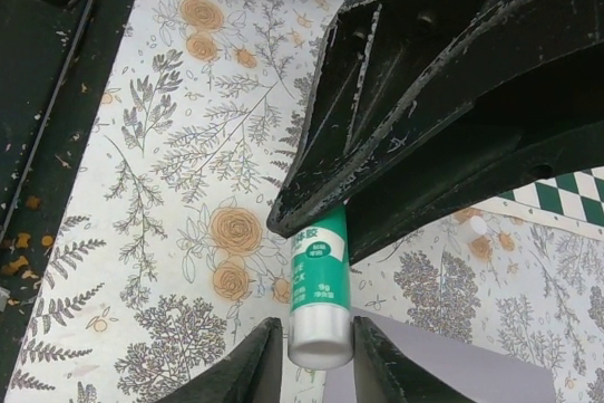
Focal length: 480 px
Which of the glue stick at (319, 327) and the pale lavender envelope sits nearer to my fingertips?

glue stick

